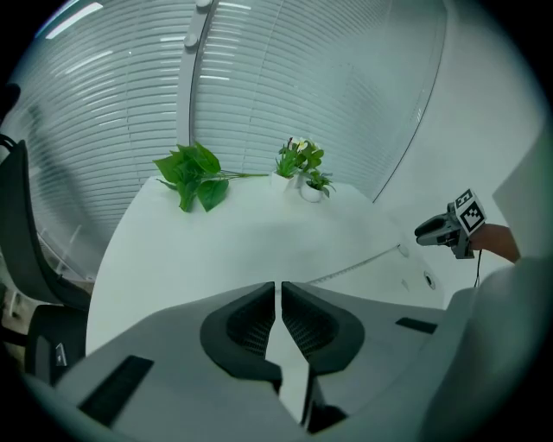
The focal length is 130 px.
the spot at (291, 221) camera depth: 28.7 cm
camera range to the spot at (396, 186): 68.7 cm
the spot at (281, 214) depth (from camera): 29.5 cm
the spot at (360, 112) camera distance: 37.1 cm
sensor-to-spot at (178, 250) distance: 17.2 cm
measured depth of the spot at (290, 280): 18.9 cm
d(the spot at (178, 250), the spot at (360, 112)): 70.3 cm
the spot at (208, 254) distance from viewpoint: 18.5 cm
